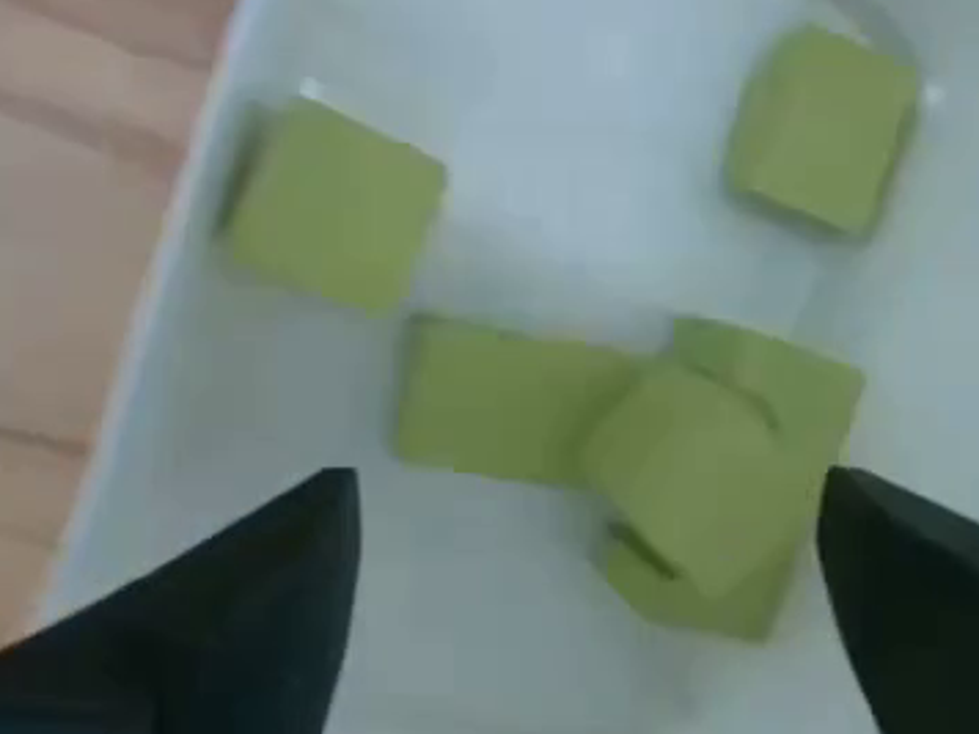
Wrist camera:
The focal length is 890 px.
Prompt: Hey, quick question: would the light green cube at (342, 191) be too wide for the gripper if the fingers open to 4.6 cm?
Response: No

Prompt: Is the light green cube at (342, 191) positioned on the right or on the left of the white bin at (532, 6), as seen in the image?
Response: Left

Prompt: In the image, is the white bin at (532, 6) up or down from the light green cube at (342, 191)?
Response: Up

